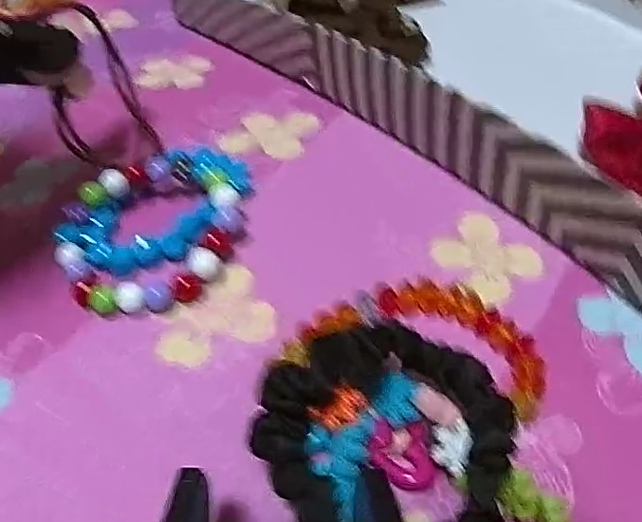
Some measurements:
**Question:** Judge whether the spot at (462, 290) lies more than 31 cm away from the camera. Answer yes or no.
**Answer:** no

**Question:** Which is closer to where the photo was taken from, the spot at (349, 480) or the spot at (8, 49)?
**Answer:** spot at (349, 480)

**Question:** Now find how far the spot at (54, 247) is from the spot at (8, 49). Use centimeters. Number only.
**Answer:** 7.8

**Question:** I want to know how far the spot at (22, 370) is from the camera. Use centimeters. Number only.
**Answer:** 16.8

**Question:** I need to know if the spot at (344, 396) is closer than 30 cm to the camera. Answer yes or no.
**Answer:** yes

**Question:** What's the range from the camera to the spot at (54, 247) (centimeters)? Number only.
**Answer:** 20.8

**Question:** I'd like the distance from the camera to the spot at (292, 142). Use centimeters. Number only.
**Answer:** 24.3

